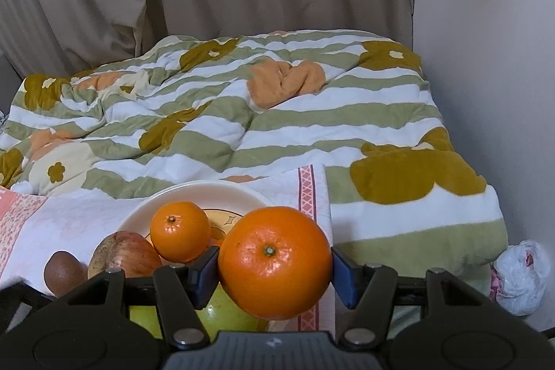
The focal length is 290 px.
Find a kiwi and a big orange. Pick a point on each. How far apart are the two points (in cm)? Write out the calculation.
Kiwi: at (64, 273), depth: about 24.5 cm
Big orange: at (274, 260), depth: about 11.4 cm
Difference in the image plane: about 23.6 cm
Depth difference = 24.5 - 11.4 = 13.1 cm
Distance = sqrt(difference in the image plane^2 + depth difference^2) = sqrt(23.6^2 + 13.1^2) = 27.0 cm
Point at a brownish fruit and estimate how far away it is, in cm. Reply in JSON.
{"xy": [129, 252], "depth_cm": 21.2}
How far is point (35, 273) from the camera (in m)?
0.287
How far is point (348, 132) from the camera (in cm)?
62.9
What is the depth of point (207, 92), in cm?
81.6
